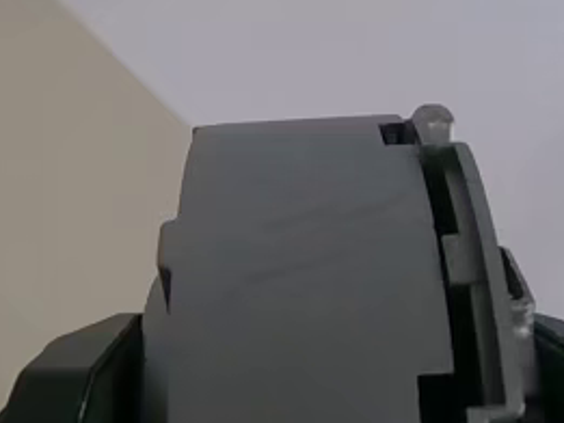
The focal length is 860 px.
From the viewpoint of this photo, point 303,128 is 4.3 in away.
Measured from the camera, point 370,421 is 3.0 in away.
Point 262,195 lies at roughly 3.8 in from the camera.
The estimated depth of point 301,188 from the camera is 3.9 in.
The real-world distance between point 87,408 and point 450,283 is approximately 1.5 in.
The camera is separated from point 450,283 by 3.4 in.
